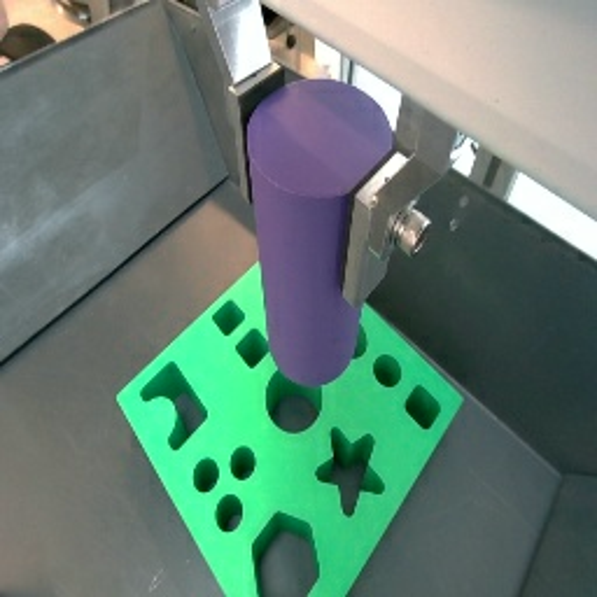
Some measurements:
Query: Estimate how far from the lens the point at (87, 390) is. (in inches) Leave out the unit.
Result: 15.6
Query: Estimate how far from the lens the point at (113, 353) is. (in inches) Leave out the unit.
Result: 16.5
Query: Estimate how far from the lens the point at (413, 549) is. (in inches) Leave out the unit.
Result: 12.6
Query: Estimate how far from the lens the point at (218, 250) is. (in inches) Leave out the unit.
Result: 19.2
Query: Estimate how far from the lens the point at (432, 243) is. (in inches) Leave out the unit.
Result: 14.2
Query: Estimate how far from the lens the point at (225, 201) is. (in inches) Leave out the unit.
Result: 21.0
